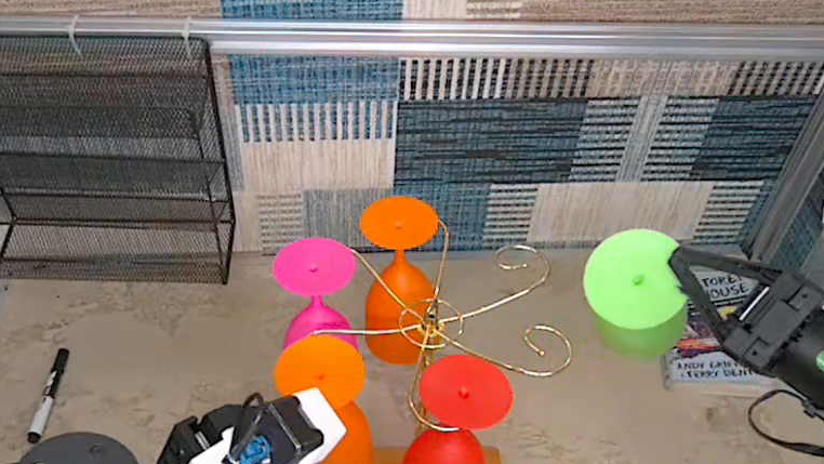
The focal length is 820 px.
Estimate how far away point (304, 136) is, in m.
1.115
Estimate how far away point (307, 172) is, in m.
1.166
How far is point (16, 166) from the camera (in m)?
1.126
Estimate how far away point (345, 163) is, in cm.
115.6
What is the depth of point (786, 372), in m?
0.538
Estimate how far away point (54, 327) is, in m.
1.159
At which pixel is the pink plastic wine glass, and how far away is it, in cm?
(316, 268), 75.4 cm
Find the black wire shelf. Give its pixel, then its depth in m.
(57, 158), 1.129 m
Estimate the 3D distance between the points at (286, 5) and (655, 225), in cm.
65.0
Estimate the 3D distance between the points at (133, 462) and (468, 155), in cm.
87.1
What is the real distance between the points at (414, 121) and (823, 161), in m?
0.558
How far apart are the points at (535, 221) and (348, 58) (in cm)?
39.8
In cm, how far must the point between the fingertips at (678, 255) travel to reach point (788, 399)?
12.4
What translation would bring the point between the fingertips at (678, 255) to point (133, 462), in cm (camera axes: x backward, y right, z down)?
21.5, -34.3, 11.8
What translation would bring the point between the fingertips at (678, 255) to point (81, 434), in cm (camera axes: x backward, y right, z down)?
21.0, -36.9, 10.5
